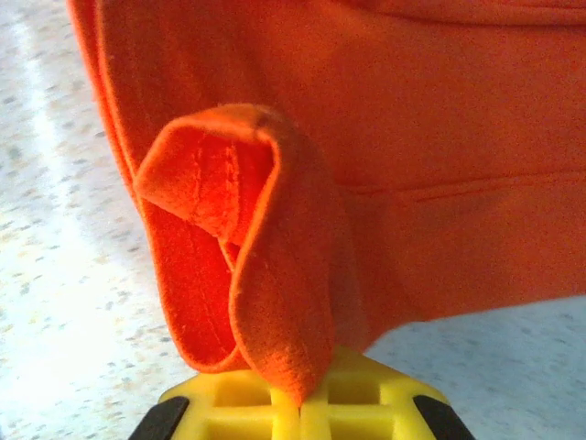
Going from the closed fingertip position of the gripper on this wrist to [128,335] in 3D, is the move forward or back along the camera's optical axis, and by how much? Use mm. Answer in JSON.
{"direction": "forward", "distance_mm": 80}

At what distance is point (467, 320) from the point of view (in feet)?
0.696

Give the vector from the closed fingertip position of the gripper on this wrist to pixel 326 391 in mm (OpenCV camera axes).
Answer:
(5, -3, -25)

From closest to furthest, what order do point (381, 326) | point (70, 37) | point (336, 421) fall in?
point (336, 421)
point (70, 37)
point (381, 326)

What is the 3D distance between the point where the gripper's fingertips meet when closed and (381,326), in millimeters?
114

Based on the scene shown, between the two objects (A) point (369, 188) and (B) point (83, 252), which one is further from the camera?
(A) point (369, 188)

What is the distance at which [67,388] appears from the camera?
0.554ft

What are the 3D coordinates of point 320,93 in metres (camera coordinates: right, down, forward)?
(0.013, -0.066, 0.181)

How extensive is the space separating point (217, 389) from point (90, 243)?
131 millimetres

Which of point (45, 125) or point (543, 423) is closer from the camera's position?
point (45, 125)

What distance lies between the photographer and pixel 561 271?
217 millimetres

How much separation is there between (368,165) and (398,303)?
7.7 centimetres

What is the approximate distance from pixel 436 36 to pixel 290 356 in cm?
19.1

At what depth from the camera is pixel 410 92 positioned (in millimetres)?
190

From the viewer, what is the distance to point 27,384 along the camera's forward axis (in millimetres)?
165

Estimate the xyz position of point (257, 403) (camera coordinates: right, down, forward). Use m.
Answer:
(-0.007, 0.037, 0.073)

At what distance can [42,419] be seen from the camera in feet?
0.550

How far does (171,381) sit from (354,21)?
203 mm

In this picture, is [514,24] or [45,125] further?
[514,24]

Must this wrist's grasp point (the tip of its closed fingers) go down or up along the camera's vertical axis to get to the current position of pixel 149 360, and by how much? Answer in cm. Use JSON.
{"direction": "down", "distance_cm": 3.3}

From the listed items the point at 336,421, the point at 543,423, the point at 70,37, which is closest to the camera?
the point at 336,421

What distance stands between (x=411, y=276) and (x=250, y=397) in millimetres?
145

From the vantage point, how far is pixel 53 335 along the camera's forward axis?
16.6cm

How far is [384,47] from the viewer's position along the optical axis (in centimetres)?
18.4

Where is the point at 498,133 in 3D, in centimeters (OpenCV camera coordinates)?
(11.6, -5.1, 20.2)

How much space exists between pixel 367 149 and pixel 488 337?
137mm

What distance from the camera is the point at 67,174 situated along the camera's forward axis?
16.3cm
